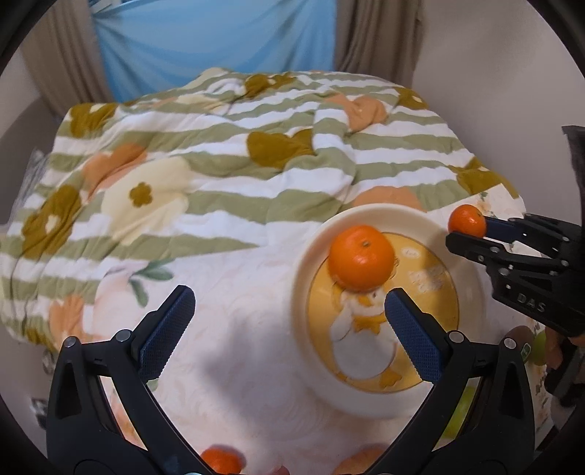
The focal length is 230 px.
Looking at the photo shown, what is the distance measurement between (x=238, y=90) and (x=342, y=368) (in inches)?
36.33

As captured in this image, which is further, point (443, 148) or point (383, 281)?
point (443, 148)

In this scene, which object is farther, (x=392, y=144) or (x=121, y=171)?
(x=392, y=144)

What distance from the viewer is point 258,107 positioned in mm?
732

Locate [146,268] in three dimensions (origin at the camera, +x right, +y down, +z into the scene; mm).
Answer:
(-172, 54, 224)

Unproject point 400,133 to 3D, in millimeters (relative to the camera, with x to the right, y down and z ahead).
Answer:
(369, -303, 649)

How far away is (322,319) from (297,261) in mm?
57

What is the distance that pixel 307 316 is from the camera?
18.3cm

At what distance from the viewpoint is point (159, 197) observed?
19.23 inches

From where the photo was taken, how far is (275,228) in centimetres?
41.7

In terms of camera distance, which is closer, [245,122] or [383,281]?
[383,281]

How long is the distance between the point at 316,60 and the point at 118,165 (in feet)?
3.885

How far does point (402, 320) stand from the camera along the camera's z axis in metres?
0.088

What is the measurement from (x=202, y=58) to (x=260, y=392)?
1.383 m

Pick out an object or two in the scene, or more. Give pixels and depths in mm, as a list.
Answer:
- smaller mandarin (467, 220): 141 mm
- floral tablecloth (234, 351): 173 mm
- orange (361, 262): 170 mm
- cream plate (369, 404): 125 mm

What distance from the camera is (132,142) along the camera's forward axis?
531 mm

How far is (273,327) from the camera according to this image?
0.609ft

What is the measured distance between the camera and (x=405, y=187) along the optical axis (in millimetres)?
471
